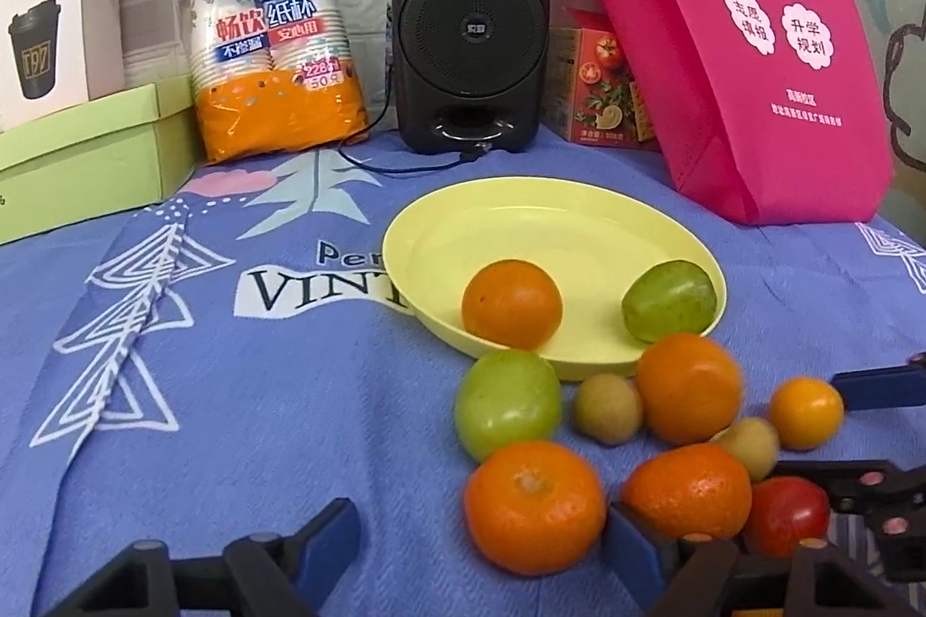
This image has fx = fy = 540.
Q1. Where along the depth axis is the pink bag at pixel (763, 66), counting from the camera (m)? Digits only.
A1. 0.350

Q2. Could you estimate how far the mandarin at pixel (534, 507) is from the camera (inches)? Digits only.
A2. 5.5

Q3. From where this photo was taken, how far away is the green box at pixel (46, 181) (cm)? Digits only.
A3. 28.5

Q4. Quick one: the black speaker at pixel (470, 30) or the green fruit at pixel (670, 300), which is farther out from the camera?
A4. black speaker

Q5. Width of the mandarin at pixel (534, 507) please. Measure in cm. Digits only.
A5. 4.0

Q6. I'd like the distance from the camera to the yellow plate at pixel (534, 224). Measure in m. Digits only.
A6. 0.328

